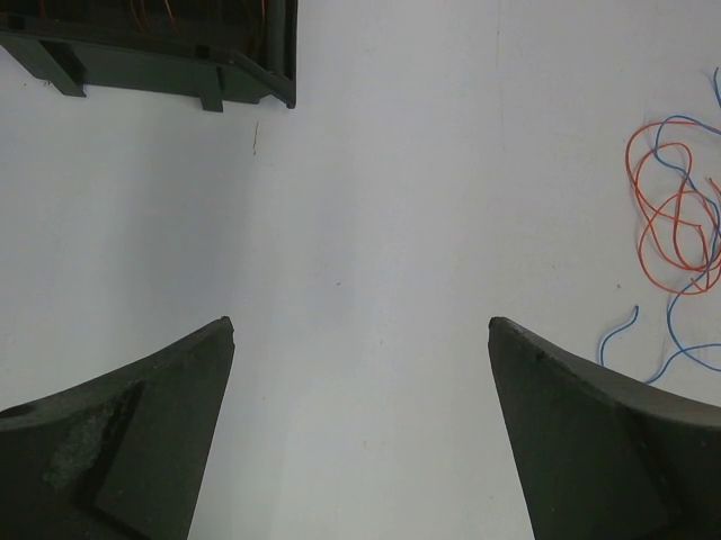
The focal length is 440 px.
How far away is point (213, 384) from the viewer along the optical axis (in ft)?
0.425

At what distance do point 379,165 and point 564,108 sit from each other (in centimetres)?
18.3

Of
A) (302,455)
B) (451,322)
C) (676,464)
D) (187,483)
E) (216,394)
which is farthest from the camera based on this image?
(451,322)

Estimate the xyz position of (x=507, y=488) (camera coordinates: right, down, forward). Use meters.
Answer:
(0.120, 0.180, 0.366)

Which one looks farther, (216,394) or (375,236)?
(375,236)

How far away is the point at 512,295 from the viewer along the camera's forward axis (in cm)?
37.2

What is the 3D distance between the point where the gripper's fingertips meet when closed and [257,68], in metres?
0.200

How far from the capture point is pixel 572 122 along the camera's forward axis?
391mm

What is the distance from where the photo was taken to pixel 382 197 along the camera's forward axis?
0.347 meters

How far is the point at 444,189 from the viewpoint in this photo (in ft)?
1.180

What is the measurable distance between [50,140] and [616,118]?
0.461m

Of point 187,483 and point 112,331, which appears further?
point 112,331

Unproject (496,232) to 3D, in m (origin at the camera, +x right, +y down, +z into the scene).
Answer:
(0.111, -0.035, 0.370)

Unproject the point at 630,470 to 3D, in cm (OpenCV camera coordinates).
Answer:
(4.3, 3.2, 7.1)

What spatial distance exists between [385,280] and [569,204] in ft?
0.600

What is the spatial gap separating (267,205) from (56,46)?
0.151 metres

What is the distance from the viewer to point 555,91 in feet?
1.273

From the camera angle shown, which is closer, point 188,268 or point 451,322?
point 188,268

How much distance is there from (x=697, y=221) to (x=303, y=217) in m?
0.379

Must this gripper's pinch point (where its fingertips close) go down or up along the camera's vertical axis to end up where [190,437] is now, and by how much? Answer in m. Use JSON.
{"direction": "down", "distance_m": 0.025}

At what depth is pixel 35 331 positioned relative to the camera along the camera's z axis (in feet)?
0.942

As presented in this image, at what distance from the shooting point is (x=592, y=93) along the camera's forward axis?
1.303 feet

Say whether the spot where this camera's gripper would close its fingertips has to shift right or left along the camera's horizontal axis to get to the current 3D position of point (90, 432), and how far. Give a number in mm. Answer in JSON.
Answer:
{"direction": "left", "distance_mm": 44}

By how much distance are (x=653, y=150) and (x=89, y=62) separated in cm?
46.4

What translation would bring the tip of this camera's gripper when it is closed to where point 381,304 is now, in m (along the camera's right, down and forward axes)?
(0.015, 0.006, 0.195)

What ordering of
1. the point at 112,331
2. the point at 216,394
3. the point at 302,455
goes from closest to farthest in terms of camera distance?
the point at 216,394, the point at 112,331, the point at 302,455

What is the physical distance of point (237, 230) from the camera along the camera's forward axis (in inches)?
12.60
